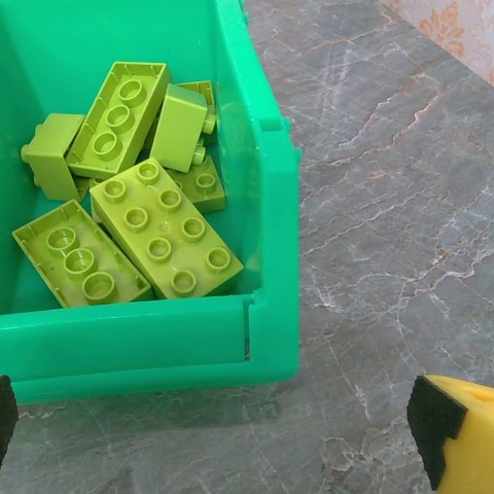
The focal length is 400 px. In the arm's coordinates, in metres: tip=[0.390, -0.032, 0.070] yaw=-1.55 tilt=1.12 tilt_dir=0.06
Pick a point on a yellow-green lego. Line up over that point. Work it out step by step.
Yellow-green lego: at (149, 216)
Where the gripper would land: (224, 447)
Offset right in the picture ≈ -0.026 m
Offset up in the picture ≈ 0.079 m
Picture right, in the arm's axes = (cos(yaw), sin(yaw)) = (cos(-1.55), sin(-1.55)) = (0.021, -1.000)
Picture up, in the arm's axes = (-sin(yaw), cos(yaw)) = (1.000, 0.021)
Move = offset right × picture right + offset up × picture up = -0.026 × (0.021, -1.000) + 0.079 × (1.000, 0.021) = (0.078, 0.028) m
New position = tip + move = (0.390, -0.032) + (0.078, 0.028) = (0.468, -0.004) m
Length of the move = √(0.078² + 0.028²) = 0.083 m
Lined up to begin with (within 0.02 m)? 0.083 ≥ 0.02, so no
